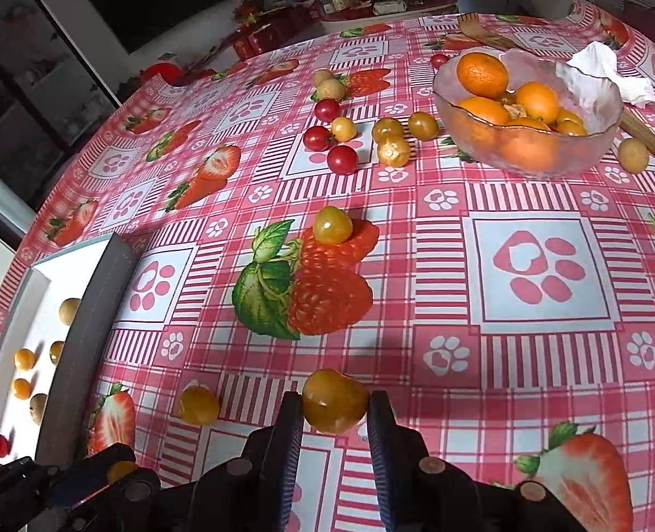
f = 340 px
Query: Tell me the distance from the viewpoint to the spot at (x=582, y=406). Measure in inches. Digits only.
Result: 3.9
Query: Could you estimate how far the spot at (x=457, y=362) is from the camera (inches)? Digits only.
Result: 5.1
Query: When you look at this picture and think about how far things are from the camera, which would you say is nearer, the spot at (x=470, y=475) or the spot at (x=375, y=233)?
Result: spot at (x=470, y=475)
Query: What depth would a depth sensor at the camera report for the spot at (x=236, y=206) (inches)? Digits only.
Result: 9.8
